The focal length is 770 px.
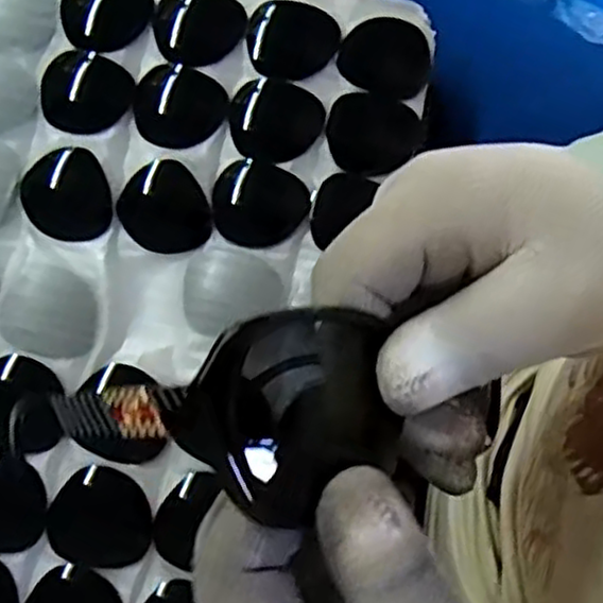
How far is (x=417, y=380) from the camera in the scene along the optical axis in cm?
20.7

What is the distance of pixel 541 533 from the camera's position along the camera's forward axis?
323 millimetres

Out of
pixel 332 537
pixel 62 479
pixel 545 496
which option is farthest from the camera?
pixel 62 479

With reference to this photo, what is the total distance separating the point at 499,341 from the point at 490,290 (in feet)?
0.048

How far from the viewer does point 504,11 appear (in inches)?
21.65

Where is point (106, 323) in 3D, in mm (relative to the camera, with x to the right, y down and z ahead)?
(-106, 11, 421)

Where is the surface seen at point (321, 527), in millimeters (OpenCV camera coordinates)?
(5, 56, 198)

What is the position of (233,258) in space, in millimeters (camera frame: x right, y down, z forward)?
(-38, -24, 425)

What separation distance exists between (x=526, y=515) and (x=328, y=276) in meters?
0.180

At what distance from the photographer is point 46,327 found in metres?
0.414

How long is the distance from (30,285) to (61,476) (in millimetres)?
102

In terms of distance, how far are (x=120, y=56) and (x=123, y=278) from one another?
0.426ft

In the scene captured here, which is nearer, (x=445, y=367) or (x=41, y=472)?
(x=445, y=367)

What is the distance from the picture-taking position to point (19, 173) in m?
0.430

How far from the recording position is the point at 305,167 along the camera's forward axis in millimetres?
431

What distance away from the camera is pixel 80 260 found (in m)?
0.425

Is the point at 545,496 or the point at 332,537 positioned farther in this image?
the point at 545,496

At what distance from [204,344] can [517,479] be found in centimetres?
17.7

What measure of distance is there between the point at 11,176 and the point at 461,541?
315mm

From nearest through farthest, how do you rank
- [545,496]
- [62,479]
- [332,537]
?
[332,537], [545,496], [62,479]

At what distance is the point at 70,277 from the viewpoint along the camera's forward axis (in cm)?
42.0

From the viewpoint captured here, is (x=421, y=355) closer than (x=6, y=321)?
Yes

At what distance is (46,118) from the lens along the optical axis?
1.436 ft
